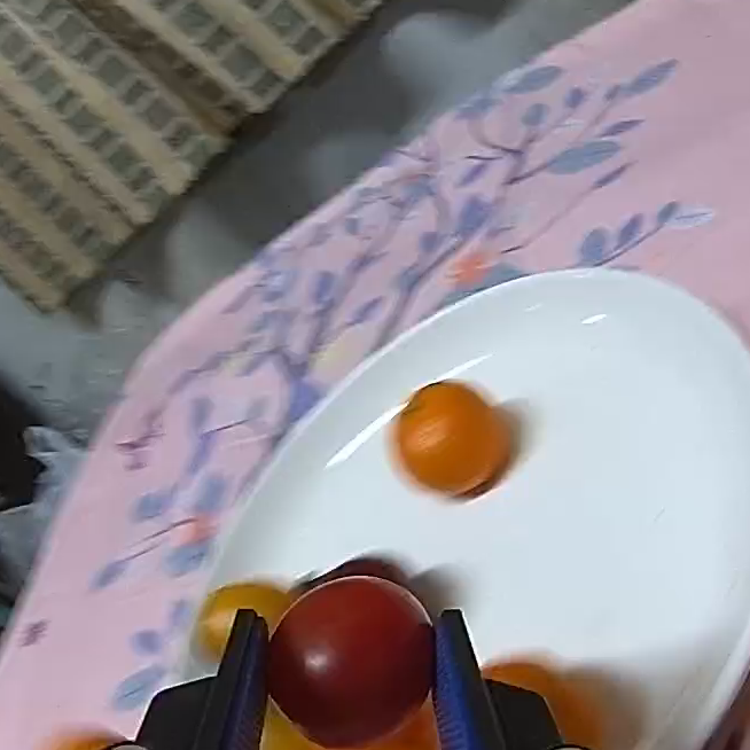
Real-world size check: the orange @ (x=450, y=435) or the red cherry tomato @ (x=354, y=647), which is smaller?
red cherry tomato

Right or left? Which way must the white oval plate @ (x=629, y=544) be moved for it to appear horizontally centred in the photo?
left

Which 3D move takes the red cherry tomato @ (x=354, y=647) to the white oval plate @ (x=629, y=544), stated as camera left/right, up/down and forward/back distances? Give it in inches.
3.4 right, then 0.1 up, then 3.9 forward

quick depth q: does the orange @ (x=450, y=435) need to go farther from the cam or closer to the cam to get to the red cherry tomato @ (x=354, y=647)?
closer

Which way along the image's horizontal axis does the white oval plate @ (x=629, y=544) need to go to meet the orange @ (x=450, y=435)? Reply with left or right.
left

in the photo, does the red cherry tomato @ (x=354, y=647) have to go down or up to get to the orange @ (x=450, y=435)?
up

